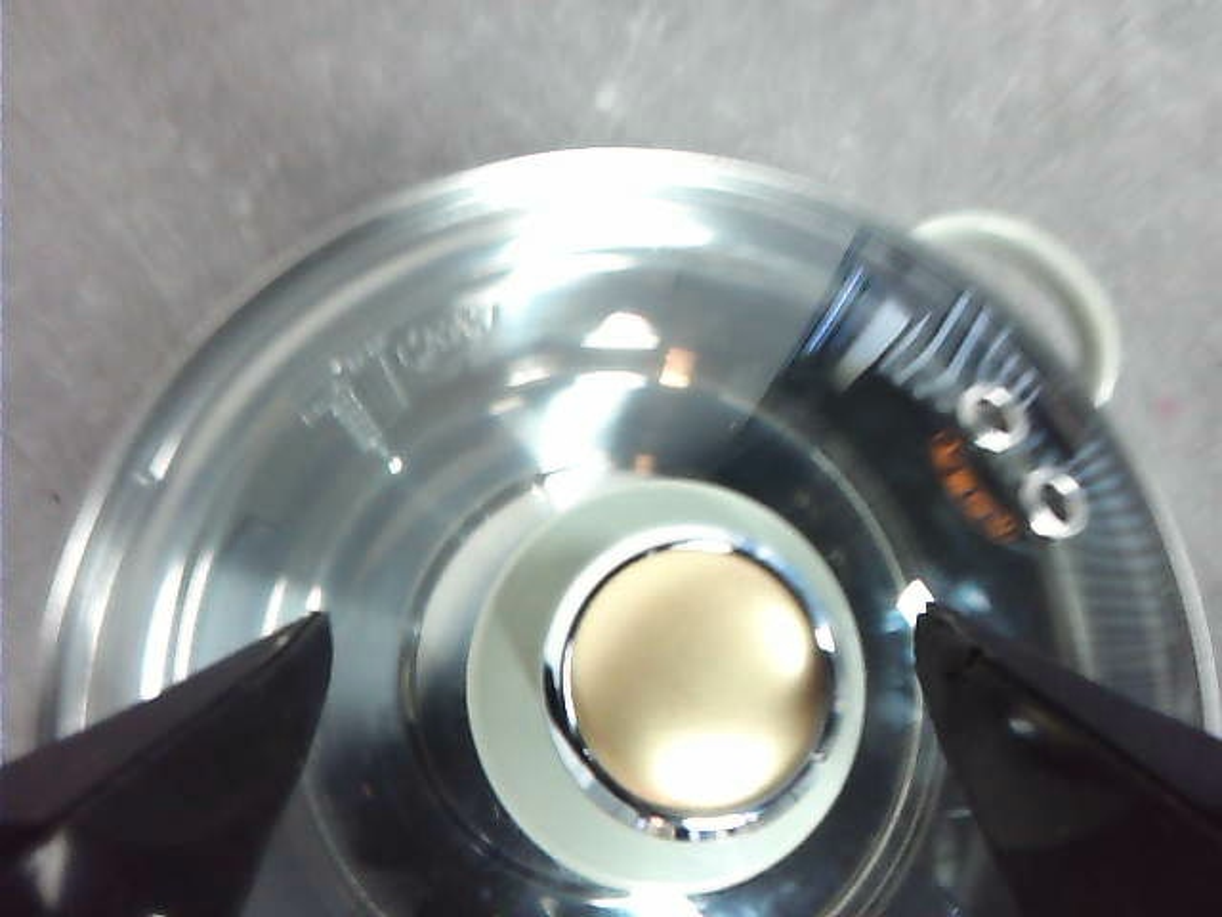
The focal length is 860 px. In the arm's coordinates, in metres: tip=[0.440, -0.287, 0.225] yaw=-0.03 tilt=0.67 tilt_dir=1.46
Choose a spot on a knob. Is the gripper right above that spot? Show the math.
Knob: at (669, 677)
Going straight down, the gripper lands at: (629, 671)
Gap right in the image ≈ 0.006 m
Gap up in the image ≈ -0.001 m
Image right, in the arm's axes = (cos(yaw), sin(yaw)) = (cos(-0.03), sin(-0.03)) = (1.000, -0.030)
Image up, in the arm's axes = (-sin(yaw), cos(yaw)) = (0.030, 1.000)
Move = gap right × image right + gap up × image up = 0.006 × (1.000, -0.030) + (-0.001) × (0.030, 1.000) = (0.006, -0.001) m
Goal = tip + move = (0.440, -0.287) + (0.006, -0.001) = (0.446, -0.288) m
Distance to move = √(0.006² + (-0.001)²) = 0.006 m
Lined up (within 0.02 m)? 0.006 < 0.02, so yes
